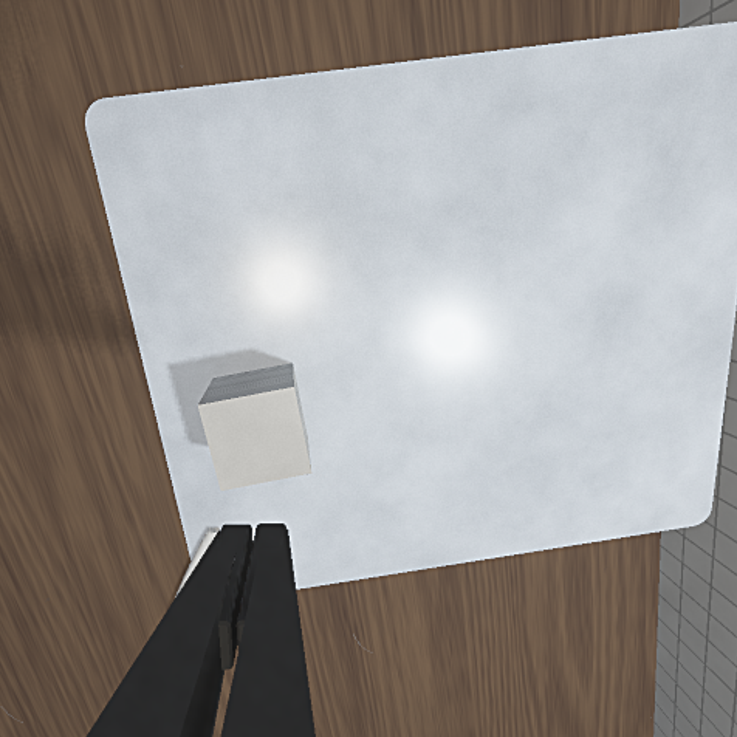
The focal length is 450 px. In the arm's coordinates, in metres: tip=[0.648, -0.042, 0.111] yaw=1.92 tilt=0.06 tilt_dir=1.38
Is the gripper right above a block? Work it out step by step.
Block: pixel (256, 426)
Where the gripper would land: (269, 412)
Gap right in the picture ≈ -0.006 m
Gap up in the picture ≈ -0.006 m
Picture right, in the arm's axes = (cos(yaw), sin(yaw)) = (cos(1.92), sin(1.92)) = (-0.342, 0.940)
Picture up, in the arm's axes = (-sin(yaw), cos(yaw)) = (-0.940, -0.342)
Move = gap right * picture right + gap up * picture up = -0.006 * (-0.342, 0.940) + (-0.006) * (-0.940, -0.342) = (0.008, -0.004) m
Goal = tip + move = (0.648, -0.042) + (0.008, -0.004) = (0.656, -0.046) m
Length of the move = sqrt(0.008^2 + (-0.004)^2) = 0.009 m
Lined up (within 0.02 m)? 0.009 < 0.02, so yes
